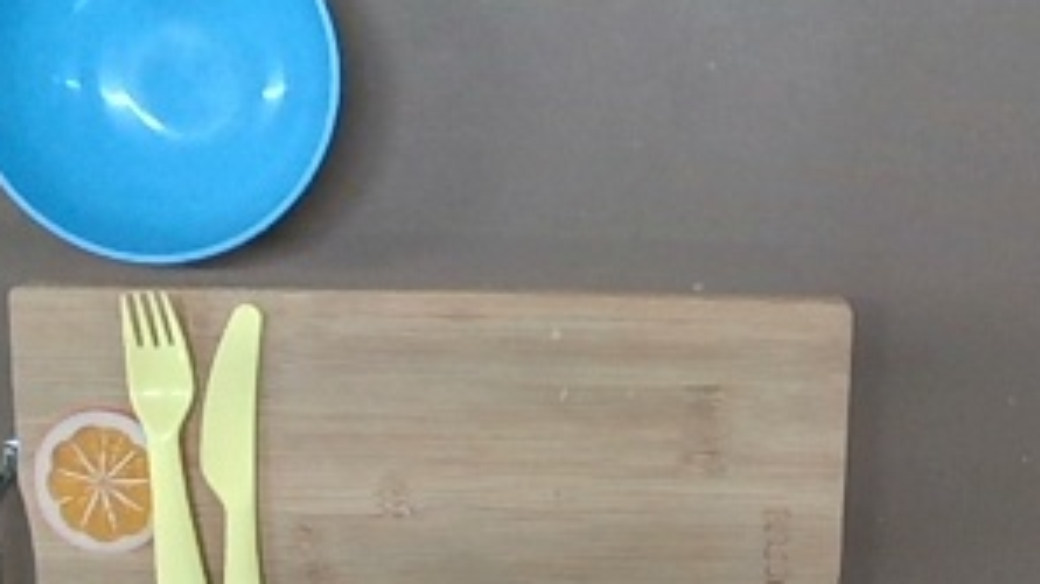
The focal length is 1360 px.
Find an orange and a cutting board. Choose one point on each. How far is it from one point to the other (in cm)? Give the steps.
Orange: pixel (89, 470), depth ≈ 53.3 cm
Cutting board: pixel (548, 522), depth ≈ 54.1 cm
Gap in the image plane ≈ 18.2 cm
Depth gap = 54.1 - 53.3 = 0.8 cm
Distance = sqrt(gap in the image plane^2 + depth gap^2) = sqrt(18.2^2 + 0.8^2) = 18.2 cm
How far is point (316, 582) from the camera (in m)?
0.545
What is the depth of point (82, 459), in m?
0.532
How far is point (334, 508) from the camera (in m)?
0.540
